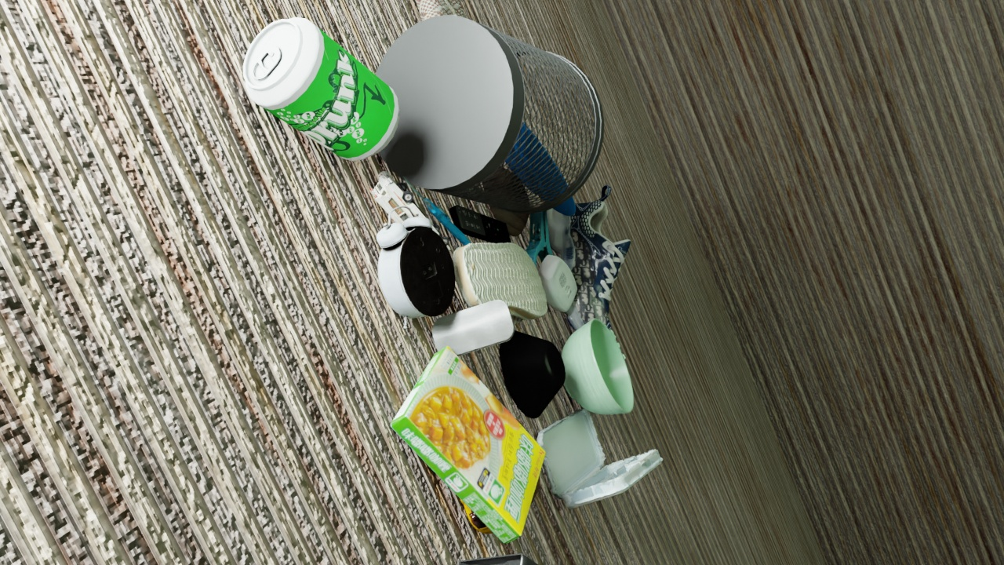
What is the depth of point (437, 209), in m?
0.849
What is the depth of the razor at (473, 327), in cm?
83.9
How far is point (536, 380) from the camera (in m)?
0.935
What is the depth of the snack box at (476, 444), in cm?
73.9
